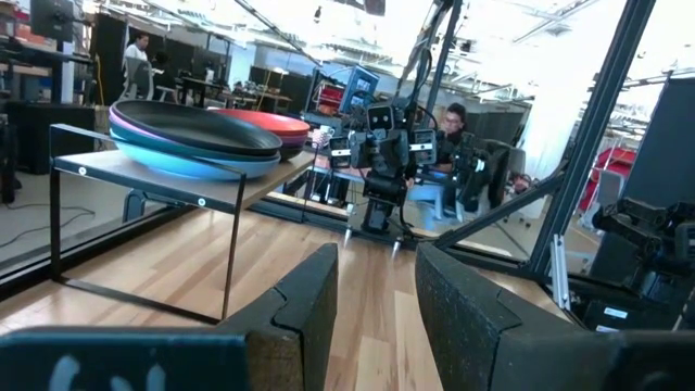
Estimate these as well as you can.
Does the TCP fall short of the blue plate at (158, 161) after 10 centimetres along its heading? -> yes
Does the TCP fall short of the black plate at (189, 125) after 17 centimetres along its heading? -> yes
What lateral offset do the fingertips have to make up to be aligned with the blue plate at (158, 161)? Answer in a sentence. -> With respect to the gripper tips, the lateral displacement of the blue plate at (158, 161) is 20.5 centimetres to the left.
Give the horizontal offset in the image from the fingertips to the black plate at (189, 125). Answer in a sentence. -> Measured left/right from the fingertips, the black plate at (189, 125) sits 22.9 centimetres to the left.
